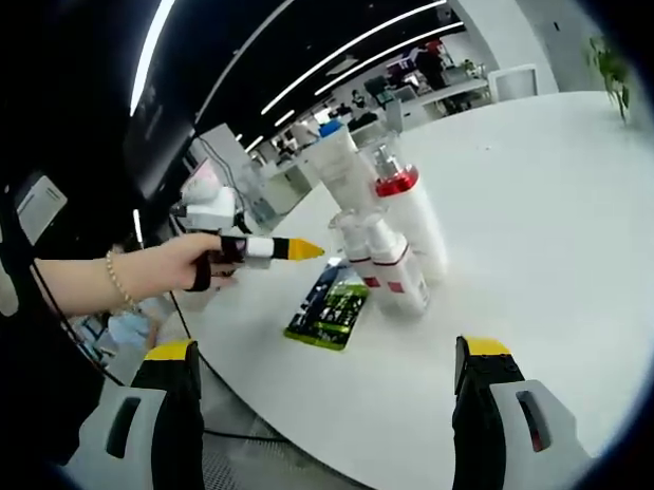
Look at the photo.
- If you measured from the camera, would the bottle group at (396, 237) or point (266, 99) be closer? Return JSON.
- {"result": "bottle group at (396, 237)"}
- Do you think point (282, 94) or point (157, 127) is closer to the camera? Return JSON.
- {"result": "point (157, 127)"}
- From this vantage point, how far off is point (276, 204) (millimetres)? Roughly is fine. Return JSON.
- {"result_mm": 3904}
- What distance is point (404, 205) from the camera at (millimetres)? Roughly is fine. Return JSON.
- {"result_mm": 186}
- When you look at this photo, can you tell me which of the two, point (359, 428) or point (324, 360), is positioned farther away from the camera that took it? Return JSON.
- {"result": "point (324, 360)"}
